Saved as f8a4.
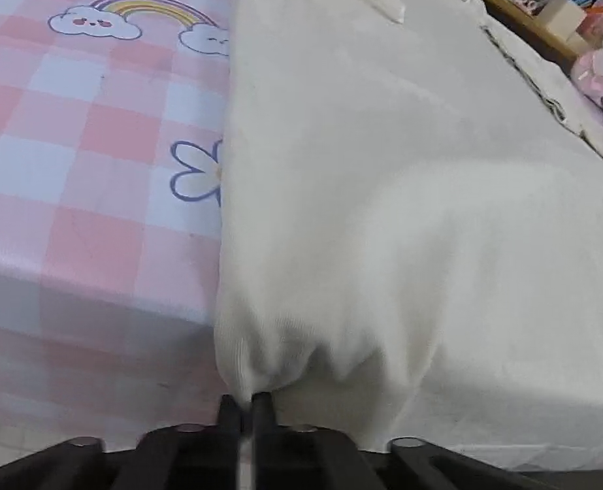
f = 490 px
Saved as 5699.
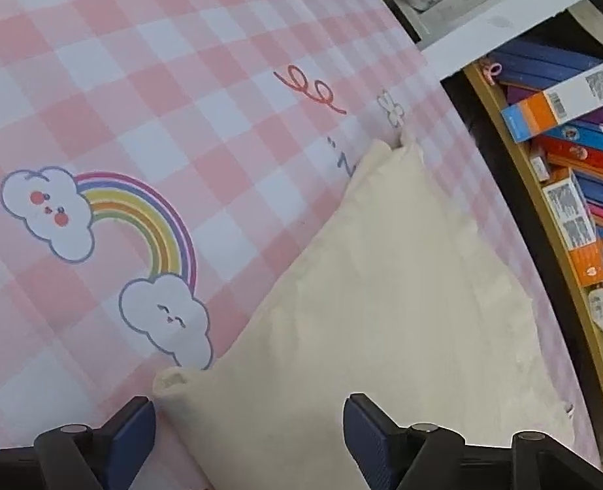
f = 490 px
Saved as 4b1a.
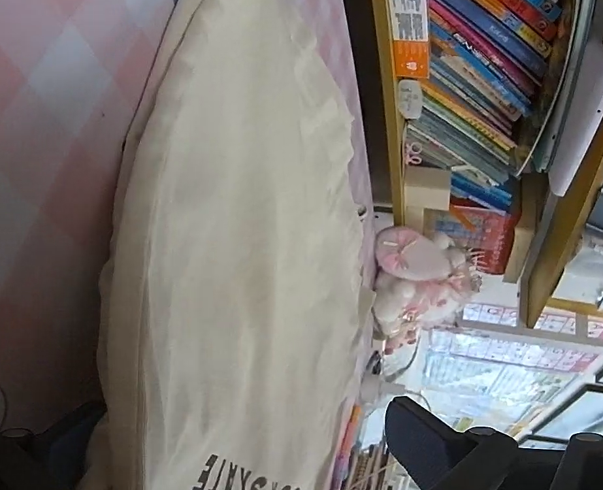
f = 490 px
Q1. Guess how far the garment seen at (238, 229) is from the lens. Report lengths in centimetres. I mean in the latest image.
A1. From where the picture was taken, the garment seen at (238, 229) is about 23.3 cm away.

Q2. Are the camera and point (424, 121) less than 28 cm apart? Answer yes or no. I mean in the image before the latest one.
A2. No

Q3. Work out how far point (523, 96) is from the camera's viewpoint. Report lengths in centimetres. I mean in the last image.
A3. Point (523, 96) lies at roughly 57.1 cm from the camera.

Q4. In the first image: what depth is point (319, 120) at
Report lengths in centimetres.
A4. As far as I can tell, point (319, 120) is 21.2 cm from the camera.

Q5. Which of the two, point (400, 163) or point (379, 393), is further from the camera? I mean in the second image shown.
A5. Checking point (400, 163) against point (379, 393), the farther from the camera turns out to be point (400, 163).

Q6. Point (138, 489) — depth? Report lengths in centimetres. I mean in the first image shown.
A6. The scene depth at point (138, 489) is 7.0 cm.

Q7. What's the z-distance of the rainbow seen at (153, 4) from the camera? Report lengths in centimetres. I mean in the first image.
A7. The distance between the lens and the rainbow seen at (153, 4) is 21.9 cm.

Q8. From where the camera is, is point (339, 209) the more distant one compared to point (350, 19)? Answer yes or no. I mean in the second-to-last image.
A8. No

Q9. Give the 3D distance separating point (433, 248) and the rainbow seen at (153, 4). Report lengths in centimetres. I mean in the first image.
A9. Point (433, 248) and the rainbow seen at (153, 4) sit about 17.8 cm from each other.

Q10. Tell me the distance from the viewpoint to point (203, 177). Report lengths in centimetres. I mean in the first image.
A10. Relative to the camera, point (203, 177) sits at a depth of 16.0 cm.

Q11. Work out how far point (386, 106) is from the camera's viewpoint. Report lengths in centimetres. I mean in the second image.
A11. From where the picture was taken, point (386, 106) is about 38.0 cm away.

